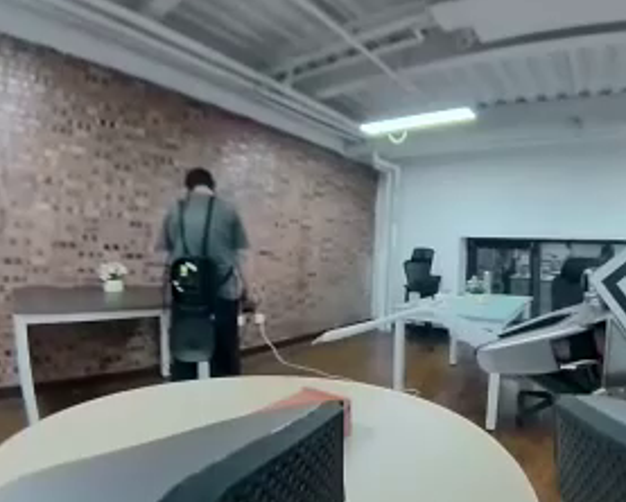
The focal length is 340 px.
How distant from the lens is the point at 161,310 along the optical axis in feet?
7.098

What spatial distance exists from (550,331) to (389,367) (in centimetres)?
317.9

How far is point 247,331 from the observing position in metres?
3.503

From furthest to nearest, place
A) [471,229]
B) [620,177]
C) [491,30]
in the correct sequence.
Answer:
[471,229], [620,177], [491,30]

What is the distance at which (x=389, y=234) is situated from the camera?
4572mm

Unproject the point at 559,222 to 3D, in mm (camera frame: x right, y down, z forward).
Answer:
(2689, -303, 3097)

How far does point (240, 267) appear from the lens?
1983 millimetres

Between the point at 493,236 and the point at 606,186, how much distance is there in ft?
4.821

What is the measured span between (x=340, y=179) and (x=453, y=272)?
1865mm

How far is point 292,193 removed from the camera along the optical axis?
3807 mm

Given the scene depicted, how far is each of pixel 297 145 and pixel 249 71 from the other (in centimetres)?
119.3

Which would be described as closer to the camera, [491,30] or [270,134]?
[491,30]

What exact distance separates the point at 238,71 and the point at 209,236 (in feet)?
5.304

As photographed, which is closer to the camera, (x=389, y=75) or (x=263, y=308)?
(x=389, y=75)

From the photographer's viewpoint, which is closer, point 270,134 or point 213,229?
point 213,229

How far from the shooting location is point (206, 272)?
1833 mm

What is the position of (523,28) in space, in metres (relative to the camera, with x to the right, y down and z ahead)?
(1.170, -1.392, 1.552)

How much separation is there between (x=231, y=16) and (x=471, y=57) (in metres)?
1.933

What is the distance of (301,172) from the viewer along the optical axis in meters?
3.879

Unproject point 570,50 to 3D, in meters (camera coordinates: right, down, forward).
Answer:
(2.004, -1.721, 1.996)

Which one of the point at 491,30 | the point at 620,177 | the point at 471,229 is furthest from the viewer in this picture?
the point at 471,229

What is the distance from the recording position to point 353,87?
2.976m

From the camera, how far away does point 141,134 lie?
268.1 centimetres
